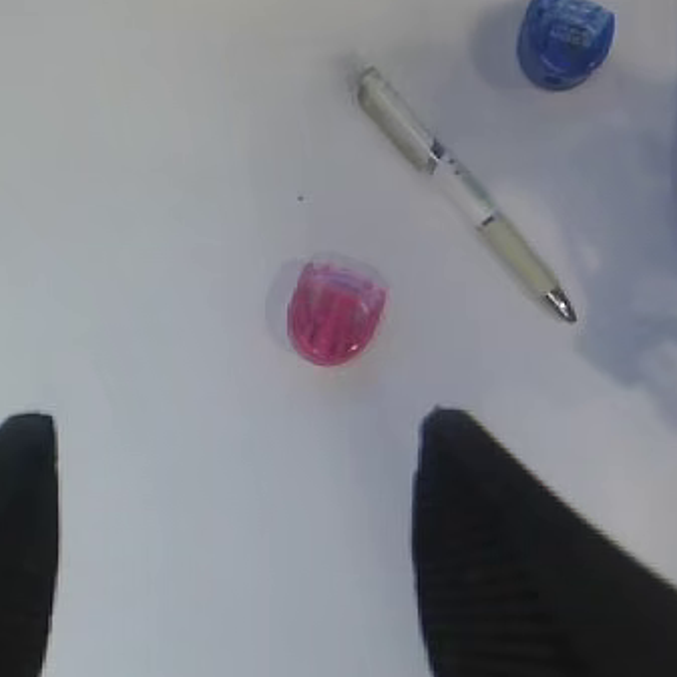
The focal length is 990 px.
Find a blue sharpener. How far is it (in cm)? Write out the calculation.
Location: (567, 33)
Edges: (520, 32), (608, 54)
Apparent size = √((608 - 520)² + (54 - 32)²) = 91 px
Actual size ≈ 3.8 cm
Depth = focal length × actual size / apparent size = 990 × 3.8 / 91 = 41.3 cm
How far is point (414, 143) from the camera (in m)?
0.432
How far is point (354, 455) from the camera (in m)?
0.410
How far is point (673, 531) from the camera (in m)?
0.402
